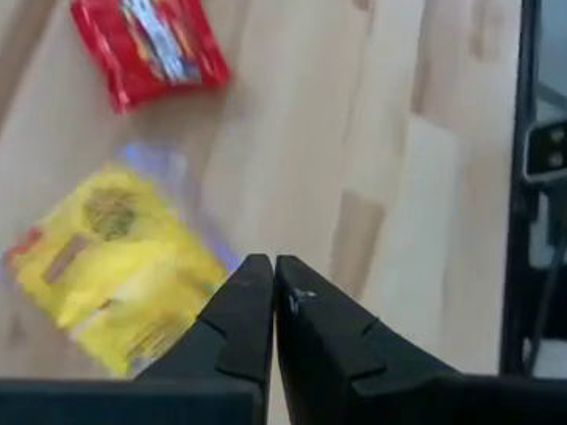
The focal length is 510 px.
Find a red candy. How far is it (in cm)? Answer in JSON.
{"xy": [144, 30], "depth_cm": 25.7}
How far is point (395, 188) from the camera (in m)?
0.314
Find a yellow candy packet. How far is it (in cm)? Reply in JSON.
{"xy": [113, 266], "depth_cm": 22.6}
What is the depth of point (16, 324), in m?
0.215
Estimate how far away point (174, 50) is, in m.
0.260
